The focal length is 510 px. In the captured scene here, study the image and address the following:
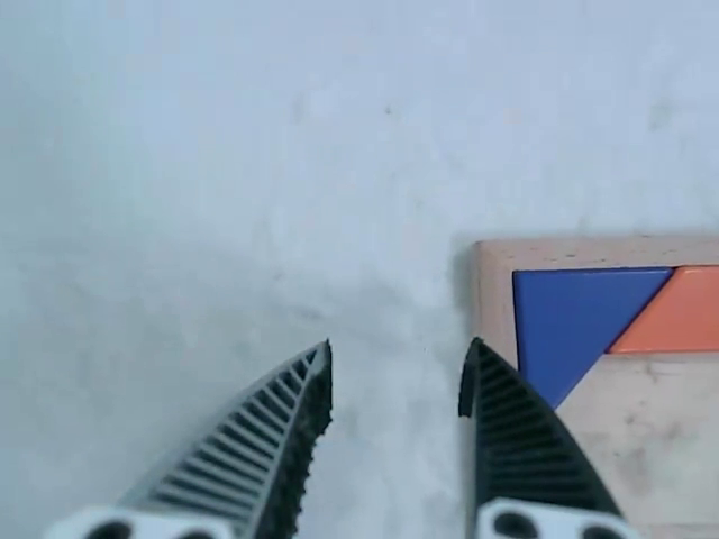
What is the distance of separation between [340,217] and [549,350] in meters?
0.07

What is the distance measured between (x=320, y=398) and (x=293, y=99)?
87 millimetres

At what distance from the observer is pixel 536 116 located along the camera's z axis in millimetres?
153

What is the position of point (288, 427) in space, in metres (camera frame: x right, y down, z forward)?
(-0.012, 0.032, 0.100)

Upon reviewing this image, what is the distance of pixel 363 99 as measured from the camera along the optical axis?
0.15m

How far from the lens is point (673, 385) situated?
14.7cm

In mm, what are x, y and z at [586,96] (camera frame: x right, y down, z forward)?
(72, -50, 154)

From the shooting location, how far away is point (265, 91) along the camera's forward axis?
15.1cm

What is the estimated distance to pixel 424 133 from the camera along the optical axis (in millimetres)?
152

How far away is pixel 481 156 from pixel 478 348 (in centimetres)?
6.0

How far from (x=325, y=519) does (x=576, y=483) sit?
0.08 m

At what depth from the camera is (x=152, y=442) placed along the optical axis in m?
0.14

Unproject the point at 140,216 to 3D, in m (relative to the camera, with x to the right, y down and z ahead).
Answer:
(-0.059, -0.014, 0.148)

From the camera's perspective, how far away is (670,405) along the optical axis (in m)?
0.15

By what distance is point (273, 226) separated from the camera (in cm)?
14.8

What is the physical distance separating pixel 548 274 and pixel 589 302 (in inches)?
0.53

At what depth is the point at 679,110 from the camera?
0.506ft

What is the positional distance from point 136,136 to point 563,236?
128 mm
